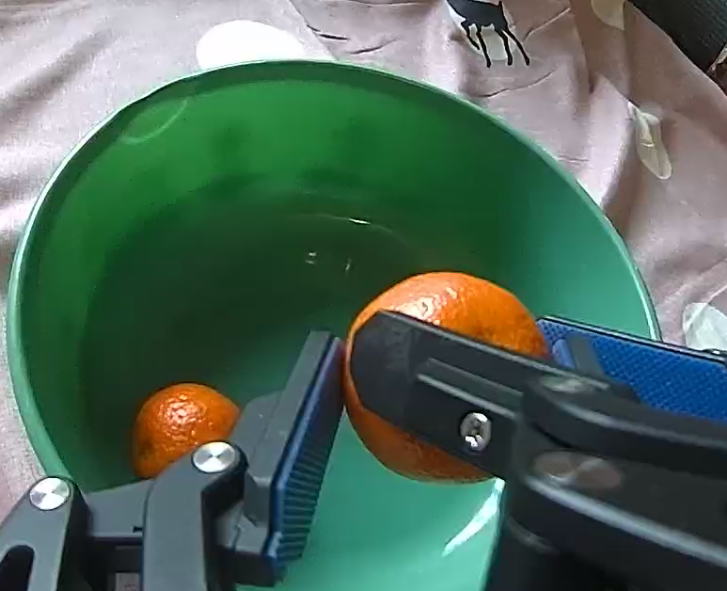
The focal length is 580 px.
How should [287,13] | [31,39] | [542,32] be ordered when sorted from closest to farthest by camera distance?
1. [31,39]
2. [287,13]
3. [542,32]

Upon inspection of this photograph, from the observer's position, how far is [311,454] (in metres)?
0.092

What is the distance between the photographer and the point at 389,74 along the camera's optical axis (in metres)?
0.218

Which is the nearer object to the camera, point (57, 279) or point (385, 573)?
point (57, 279)

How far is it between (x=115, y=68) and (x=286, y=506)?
0.945 feet

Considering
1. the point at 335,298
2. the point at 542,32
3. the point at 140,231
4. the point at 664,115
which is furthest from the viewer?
the point at 664,115

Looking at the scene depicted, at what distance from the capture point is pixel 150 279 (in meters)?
0.216

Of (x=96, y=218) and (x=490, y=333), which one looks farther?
(x=96, y=218)

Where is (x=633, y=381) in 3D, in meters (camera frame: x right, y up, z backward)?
(0.056, -0.020, -0.112)

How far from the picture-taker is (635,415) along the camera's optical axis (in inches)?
2.14

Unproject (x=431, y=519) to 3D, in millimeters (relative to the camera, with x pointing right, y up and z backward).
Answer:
(22, -83, -202)

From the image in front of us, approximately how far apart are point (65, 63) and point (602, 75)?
0.423 metres

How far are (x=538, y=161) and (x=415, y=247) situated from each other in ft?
0.233

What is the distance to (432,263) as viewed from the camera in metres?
0.261

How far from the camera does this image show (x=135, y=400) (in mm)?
196

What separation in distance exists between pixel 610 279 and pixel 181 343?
16.4 cm

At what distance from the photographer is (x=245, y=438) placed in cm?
9.0

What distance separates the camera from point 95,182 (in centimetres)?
17.4

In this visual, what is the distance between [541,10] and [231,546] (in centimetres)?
47.5

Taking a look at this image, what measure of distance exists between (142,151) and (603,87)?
39.3 cm

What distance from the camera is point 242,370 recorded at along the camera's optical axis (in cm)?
22.0

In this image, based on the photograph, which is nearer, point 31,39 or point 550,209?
point 550,209

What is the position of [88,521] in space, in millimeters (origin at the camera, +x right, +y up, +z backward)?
(-42, -35, -75)
